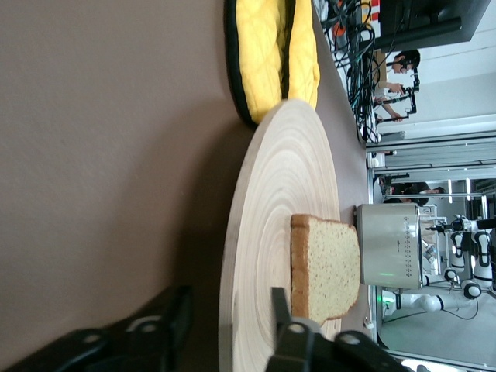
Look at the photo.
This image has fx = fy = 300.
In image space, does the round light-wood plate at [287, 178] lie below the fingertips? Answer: No.
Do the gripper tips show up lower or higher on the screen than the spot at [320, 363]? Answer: Higher.
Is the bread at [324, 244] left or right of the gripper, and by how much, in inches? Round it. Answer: Right 4 inches.
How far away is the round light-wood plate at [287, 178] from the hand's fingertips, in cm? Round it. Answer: Approximately 14 centimeters.
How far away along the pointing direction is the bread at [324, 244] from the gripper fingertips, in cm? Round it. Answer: Approximately 16 centimeters.
